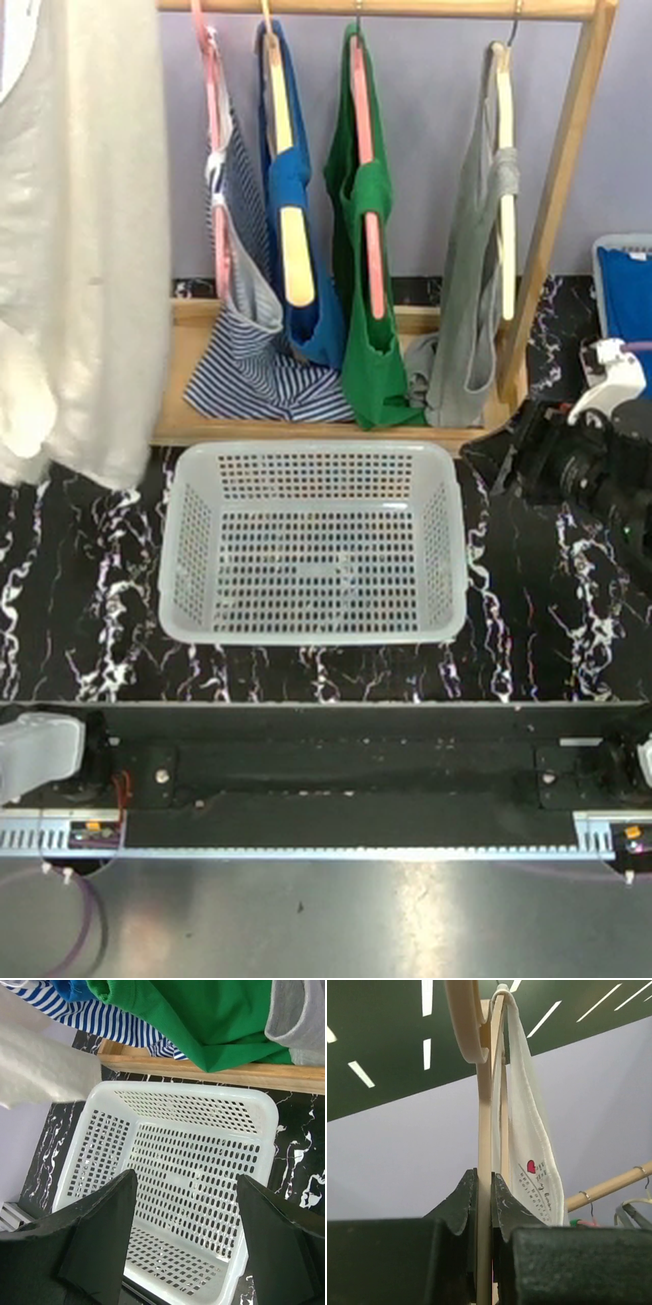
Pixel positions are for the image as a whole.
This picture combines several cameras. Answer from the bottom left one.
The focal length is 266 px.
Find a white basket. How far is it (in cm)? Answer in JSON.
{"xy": [191, 1087], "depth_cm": 35.9}
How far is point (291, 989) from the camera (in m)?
0.19
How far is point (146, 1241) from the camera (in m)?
0.42
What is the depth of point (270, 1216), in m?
0.09
